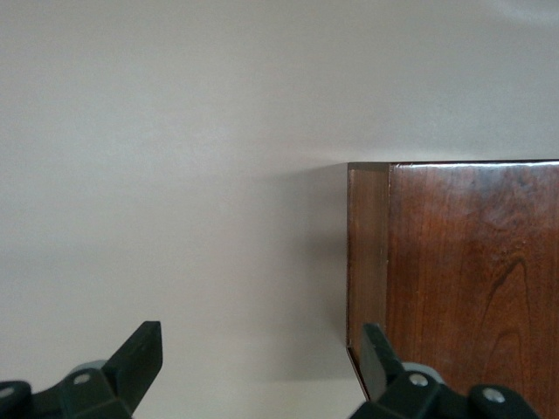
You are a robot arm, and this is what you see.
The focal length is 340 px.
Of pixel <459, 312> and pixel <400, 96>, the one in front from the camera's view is pixel <459, 312>.
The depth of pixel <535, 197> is 384 mm.
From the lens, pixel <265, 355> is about 626 mm away.
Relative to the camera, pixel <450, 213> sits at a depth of 383 mm.
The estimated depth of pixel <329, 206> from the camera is 590 mm.
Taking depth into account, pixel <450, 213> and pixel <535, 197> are 101 mm apart.
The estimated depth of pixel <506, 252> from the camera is 392 mm.
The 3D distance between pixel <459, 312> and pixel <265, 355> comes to 361 mm.
